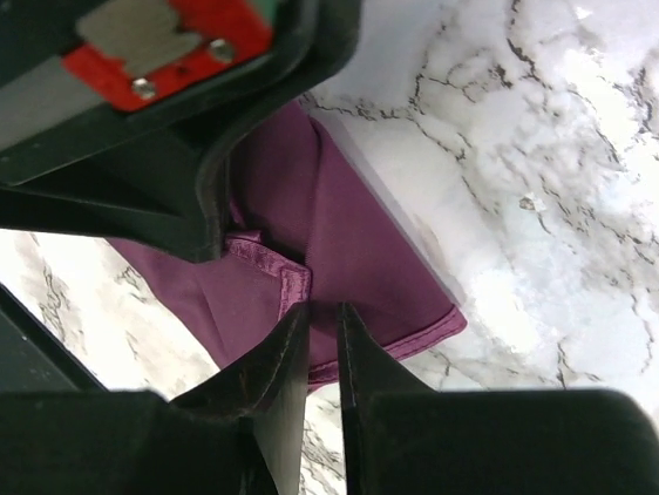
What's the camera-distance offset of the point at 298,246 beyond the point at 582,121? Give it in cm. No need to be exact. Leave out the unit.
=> 3
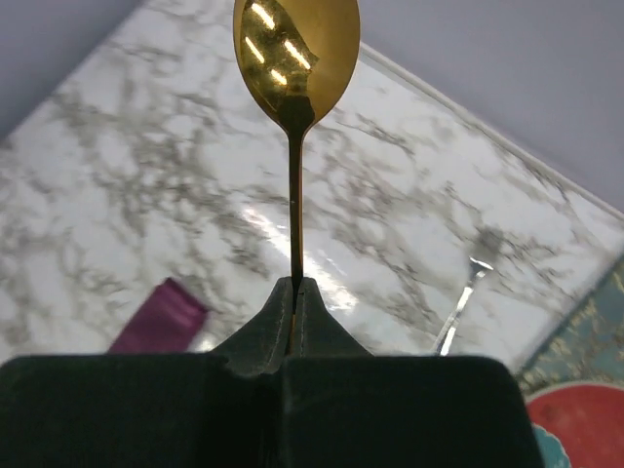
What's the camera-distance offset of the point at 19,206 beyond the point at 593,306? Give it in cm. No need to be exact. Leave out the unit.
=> 22
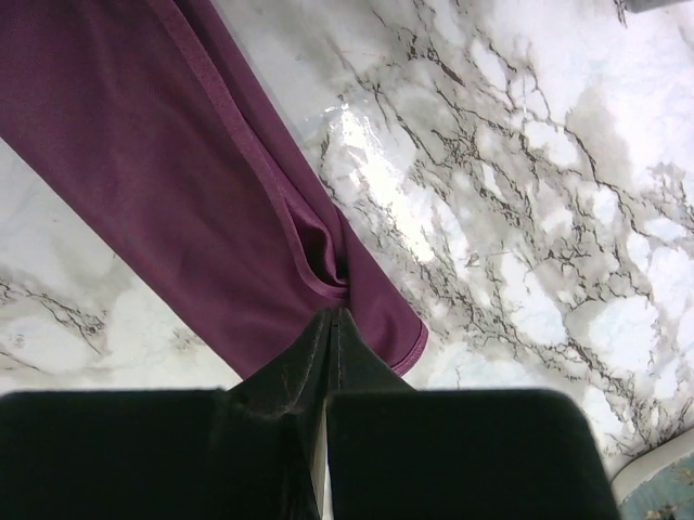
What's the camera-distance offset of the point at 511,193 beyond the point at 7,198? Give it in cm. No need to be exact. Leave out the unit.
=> 4
